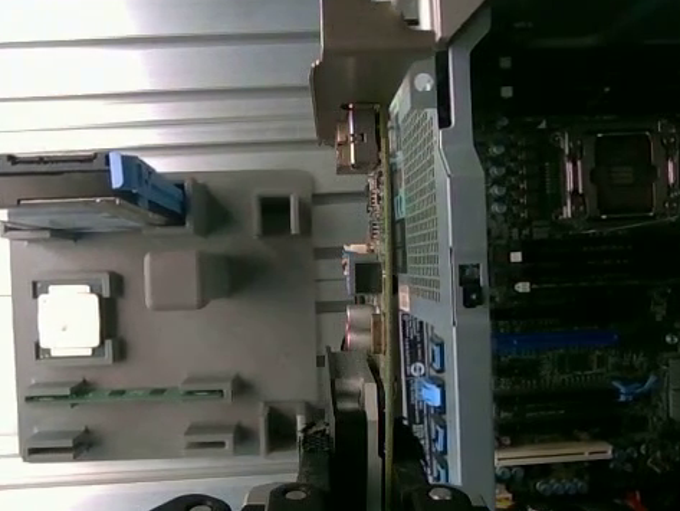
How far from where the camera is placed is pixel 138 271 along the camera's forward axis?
1.336 ft

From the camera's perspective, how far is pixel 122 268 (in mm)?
407

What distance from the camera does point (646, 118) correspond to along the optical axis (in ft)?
1.36

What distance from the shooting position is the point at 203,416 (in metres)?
0.41

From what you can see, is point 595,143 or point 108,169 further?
point 595,143

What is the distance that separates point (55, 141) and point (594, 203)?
394 mm

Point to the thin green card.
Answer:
(363, 311)

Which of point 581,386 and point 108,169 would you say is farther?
point 581,386

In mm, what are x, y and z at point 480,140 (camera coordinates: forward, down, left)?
(408, -81, -100)

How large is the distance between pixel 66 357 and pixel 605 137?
0.41 m

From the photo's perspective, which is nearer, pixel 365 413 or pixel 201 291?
pixel 365 413

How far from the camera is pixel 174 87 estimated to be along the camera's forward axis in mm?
419

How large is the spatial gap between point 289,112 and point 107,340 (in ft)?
0.69

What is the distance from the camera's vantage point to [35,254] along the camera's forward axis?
15.85 inches

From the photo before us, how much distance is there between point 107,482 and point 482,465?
11.57 inches

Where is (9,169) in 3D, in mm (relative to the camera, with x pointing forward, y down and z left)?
(259, -40, 152)

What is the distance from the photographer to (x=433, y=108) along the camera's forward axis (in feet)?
0.92

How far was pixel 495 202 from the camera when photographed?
40.7 centimetres
